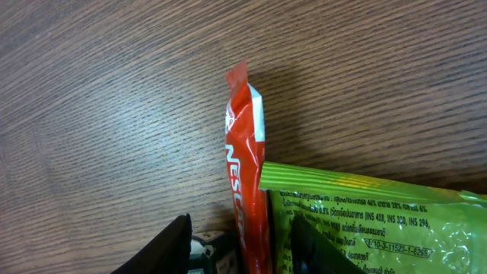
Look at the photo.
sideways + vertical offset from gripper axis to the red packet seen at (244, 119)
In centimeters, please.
0.1 right, 3.9 up
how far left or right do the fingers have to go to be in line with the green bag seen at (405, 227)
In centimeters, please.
5.4 right
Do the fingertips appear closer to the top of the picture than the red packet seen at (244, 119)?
No.
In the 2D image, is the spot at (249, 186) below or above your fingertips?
Above.
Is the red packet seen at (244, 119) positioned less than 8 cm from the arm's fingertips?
Yes.
